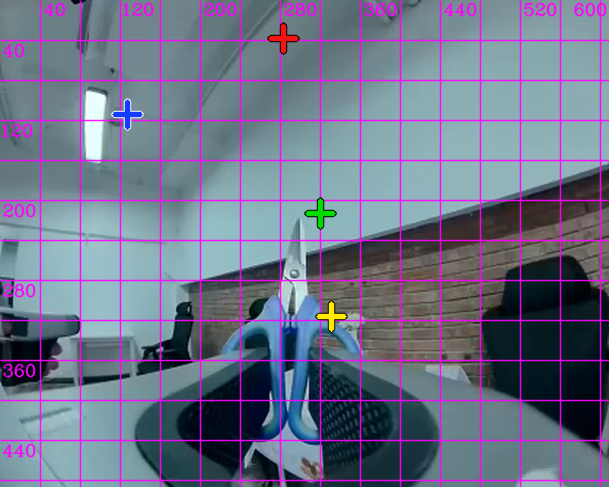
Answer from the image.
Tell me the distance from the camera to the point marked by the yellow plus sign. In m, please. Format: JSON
{"value_m": 1.34}
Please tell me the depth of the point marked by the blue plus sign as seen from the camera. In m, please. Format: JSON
{"value_m": 1.89}
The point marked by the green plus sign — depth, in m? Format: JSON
{"value_m": 1.31}
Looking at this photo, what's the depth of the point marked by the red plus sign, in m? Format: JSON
{"value_m": 1.45}
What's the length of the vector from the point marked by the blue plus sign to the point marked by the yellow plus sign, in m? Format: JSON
{"value_m": 3.04}
